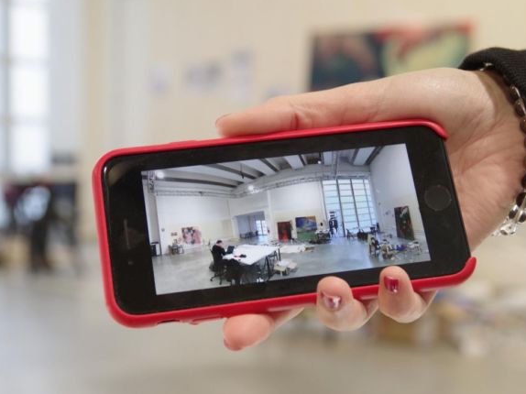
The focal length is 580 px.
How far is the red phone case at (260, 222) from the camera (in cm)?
53.0
